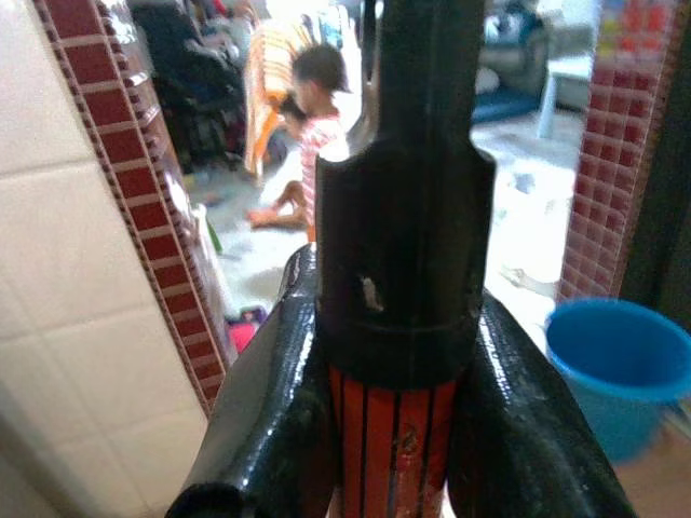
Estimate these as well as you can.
Query: Work out how far the point at (658, 327) is from the camera's viewpoint.
A: 51 centimeters
B: 93 centimeters
Result: B
Query: Work out how far the point at (572, 241) is from the camera's viewpoint.
A: 113 centimeters
B: 53 centimeters
Result: A
Query: Work out how far the point at (145, 378) is from the camera's viewpoint.
A: 140 centimeters
B: 78 centimeters
Result: B
Query: Work out how far the point at (192, 233) is from the camera's viewpoint.
A: 76 centimeters
B: 134 centimeters
Result: A
Query: Work out how far the point at (23, 152) is from the camera's viewpoint.
A: 57 centimeters
B: 107 centimeters
C: 202 centimeters
D: 30 centimeters
Result: A
Query: Work out how far the point at (592, 165) is from the camera's viewpoint.
A: 352 centimeters
B: 101 centimeters
C: 189 centimeters
Result: B
